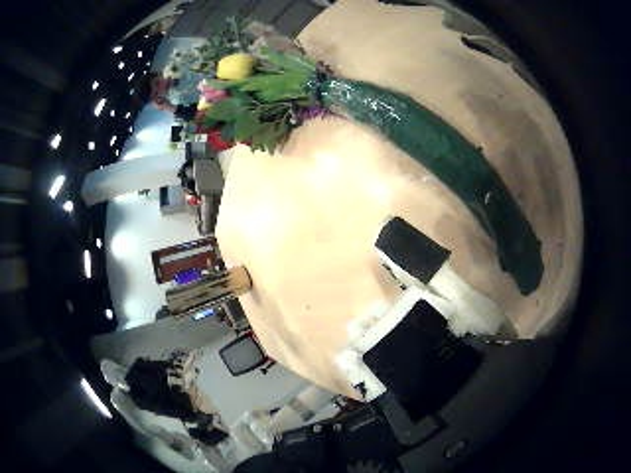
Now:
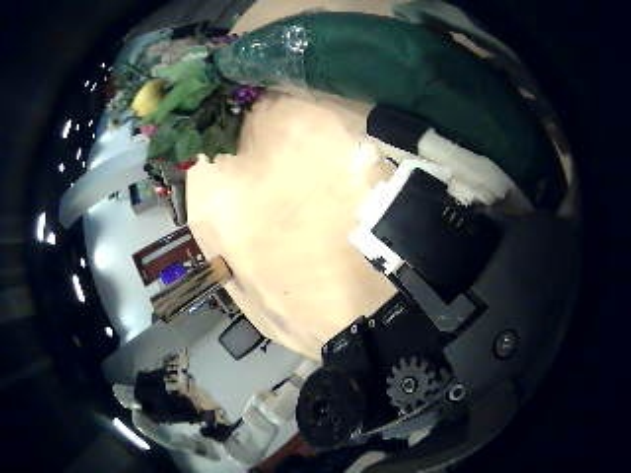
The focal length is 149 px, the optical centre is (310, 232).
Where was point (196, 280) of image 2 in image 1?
[211, 286]
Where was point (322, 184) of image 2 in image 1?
[361, 195]
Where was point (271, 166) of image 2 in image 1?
[312, 178]
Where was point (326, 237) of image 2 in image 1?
[360, 248]
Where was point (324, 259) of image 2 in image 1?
[355, 272]
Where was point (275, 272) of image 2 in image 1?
[298, 286]
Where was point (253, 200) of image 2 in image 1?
[289, 210]
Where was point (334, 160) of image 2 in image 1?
[374, 173]
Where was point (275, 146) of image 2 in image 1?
[318, 160]
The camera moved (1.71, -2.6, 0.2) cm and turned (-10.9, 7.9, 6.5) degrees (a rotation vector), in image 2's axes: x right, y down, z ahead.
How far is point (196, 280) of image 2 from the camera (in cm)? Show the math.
Match in image 1: (211, 286)
Lens distortion: too large to triangulate
Depth ~ 38.0 cm
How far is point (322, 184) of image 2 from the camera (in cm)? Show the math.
Match in image 1: (361, 195)
Lens distortion: small
With the camera's turn undone = (361, 195) rotated by (10.9, -7.9, -6.5) degrees = (335, 160)
Parallax in y = 160 - 184 = -24 px
Pixels from centre = 160 - 232 = -72 px
Depth = (focal length * move down - pixels from centre * move ahead) / parallax = (149 * (-2.6) - (-72) * 0.2) / (-24) = (-387.4 - (-14.4)) / (-24) = -373 / (-24) = 15.5 cm
